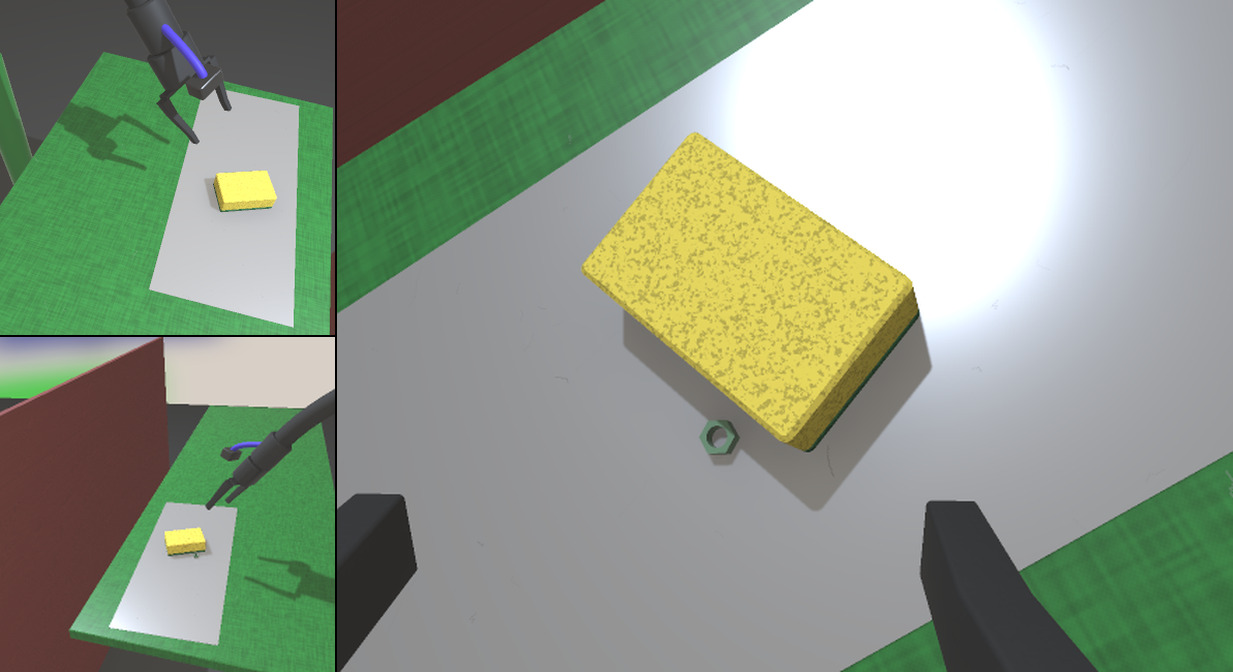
Tell me if the sponge at pixel (754,291) is beyond 0.6 metres from the camera. Yes or no?
No.
Where along the depth axis is the nut at pixel (708,436), counting from the camera in m?
0.287 metres.
The point at (1200,601) and the point at (587,569): which is further from the camera?
The point at (587,569).
Along the viewing direction, how far away is the point at (1093,584) in m?
0.246 metres.
